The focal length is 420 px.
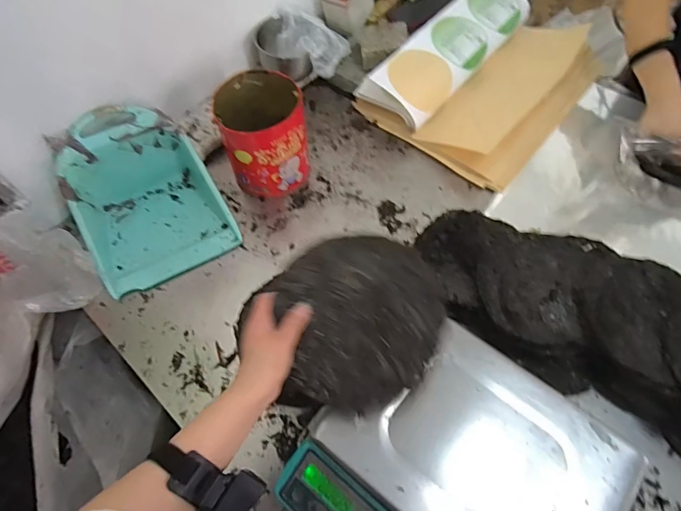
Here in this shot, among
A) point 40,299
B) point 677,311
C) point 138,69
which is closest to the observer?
point 677,311

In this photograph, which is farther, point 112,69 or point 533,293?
point 112,69

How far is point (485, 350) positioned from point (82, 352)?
0.660 metres

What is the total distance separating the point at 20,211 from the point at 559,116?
108.8 cm

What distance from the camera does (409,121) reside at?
2.932 feet

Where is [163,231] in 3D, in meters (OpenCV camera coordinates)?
(-0.345, -0.046, 0.826)

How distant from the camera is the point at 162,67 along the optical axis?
81.9 cm

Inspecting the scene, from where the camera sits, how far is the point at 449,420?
514 millimetres

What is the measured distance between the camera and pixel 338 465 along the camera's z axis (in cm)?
50.7

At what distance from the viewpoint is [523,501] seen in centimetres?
47.4

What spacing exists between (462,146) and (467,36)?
29.8 centimetres

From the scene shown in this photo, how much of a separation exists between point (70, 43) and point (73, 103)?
9.9 centimetres

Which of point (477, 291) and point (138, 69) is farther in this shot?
point (138, 69)

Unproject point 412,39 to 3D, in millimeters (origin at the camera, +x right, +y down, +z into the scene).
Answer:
(155, -466, 919)

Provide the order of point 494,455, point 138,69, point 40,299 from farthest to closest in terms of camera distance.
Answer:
point 138,69
point 40,299
point 494,455

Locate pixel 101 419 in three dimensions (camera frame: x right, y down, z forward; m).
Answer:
(-0.371, 0.253, 0.657)

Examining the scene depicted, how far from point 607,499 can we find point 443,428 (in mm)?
184

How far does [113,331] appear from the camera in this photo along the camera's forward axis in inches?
29.10

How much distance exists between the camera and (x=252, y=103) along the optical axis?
0.807 m

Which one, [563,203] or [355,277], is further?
[563,203]

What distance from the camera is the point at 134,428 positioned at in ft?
2.150

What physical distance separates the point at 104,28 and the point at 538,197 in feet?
2.746

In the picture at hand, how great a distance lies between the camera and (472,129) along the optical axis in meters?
0.868
